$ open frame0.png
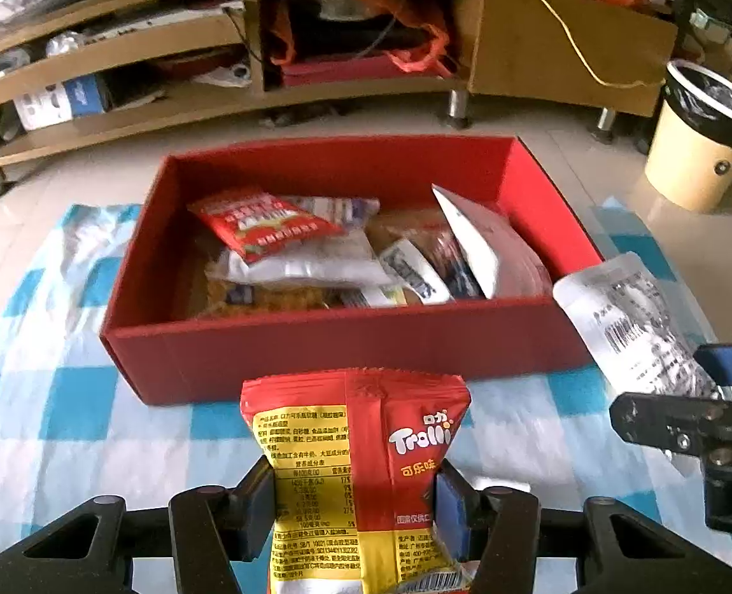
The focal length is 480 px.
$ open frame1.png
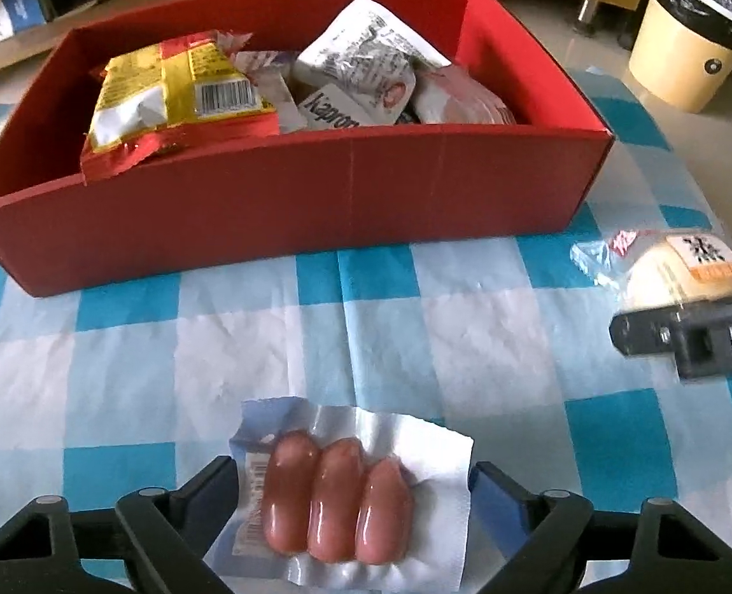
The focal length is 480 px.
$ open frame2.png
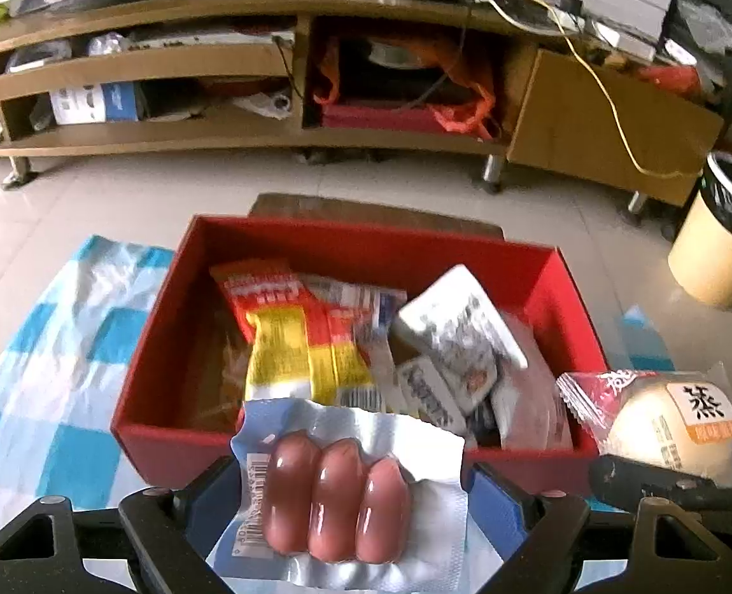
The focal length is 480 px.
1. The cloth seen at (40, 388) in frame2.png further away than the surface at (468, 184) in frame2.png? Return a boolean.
false
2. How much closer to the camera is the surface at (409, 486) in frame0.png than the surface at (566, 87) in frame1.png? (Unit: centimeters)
7.2 cm
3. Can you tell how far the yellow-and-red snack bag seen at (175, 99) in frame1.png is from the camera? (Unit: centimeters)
around 15.9 cm
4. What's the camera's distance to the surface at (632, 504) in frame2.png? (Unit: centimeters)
around 13.4 cm
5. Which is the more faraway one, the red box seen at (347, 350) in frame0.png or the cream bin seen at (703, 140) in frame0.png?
the cream bin
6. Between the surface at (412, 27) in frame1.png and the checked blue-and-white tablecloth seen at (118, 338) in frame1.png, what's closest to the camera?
the checked blue-and-white tablecloth seen at (118, 338) in frame1.png
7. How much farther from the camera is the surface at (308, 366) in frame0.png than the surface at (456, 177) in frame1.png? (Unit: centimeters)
5.7 cm
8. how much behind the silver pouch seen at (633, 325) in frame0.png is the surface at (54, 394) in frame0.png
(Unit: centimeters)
around 10.8 cm
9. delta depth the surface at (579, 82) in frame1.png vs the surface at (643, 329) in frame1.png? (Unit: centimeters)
around 16.1 cm
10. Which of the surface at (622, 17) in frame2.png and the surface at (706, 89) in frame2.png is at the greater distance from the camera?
the surface at (622, 17) in frame2.png
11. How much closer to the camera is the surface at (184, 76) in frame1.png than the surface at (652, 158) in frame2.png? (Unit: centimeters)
64.3 cm
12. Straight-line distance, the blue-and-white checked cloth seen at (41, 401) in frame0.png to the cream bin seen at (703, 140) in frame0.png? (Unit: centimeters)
around 108.7 cm
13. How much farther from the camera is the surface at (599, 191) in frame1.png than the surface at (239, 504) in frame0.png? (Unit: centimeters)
15.7 cm
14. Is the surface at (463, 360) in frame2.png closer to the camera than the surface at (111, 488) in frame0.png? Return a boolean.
false
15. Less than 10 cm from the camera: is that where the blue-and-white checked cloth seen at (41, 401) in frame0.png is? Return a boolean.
false
